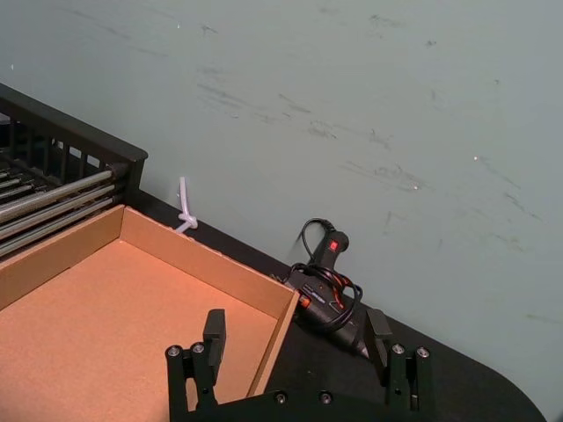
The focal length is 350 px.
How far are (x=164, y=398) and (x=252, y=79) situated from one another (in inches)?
12.38

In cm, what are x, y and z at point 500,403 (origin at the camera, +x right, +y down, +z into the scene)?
(22.5, 19.4, 35.6)

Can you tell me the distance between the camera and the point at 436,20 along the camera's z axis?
1.028 feet

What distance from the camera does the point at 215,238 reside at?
0.429m

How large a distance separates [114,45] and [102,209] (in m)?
0.220

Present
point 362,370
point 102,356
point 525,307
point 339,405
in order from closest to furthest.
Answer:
point 339,405 → point 102,356 → point 362,370 → point 525,307

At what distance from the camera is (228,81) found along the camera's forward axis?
38.7 cm

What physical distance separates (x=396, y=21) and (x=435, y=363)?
0.352 metres

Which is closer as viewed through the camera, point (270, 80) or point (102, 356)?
point (102, 356)

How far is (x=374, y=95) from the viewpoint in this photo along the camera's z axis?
349mm

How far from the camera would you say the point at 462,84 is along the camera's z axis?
0.325 m

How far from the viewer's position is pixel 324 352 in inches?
12.91

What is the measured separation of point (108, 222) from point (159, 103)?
171 mm

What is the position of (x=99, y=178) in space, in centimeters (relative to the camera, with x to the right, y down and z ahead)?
(-16.4, -3.4, 30.7)

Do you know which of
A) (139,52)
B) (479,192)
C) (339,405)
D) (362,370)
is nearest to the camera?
(339,405)

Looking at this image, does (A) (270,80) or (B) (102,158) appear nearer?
(B) (102,158)

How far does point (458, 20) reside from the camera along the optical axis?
0.309m

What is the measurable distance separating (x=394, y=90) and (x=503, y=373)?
35.8 cm

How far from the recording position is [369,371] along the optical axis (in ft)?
1.073

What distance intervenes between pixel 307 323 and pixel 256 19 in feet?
1.032

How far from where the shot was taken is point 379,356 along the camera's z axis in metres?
0.156

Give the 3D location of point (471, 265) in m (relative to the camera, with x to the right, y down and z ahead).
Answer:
(0.207, 0.055, 0.380)

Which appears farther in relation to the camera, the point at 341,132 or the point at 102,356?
the point at 341,132
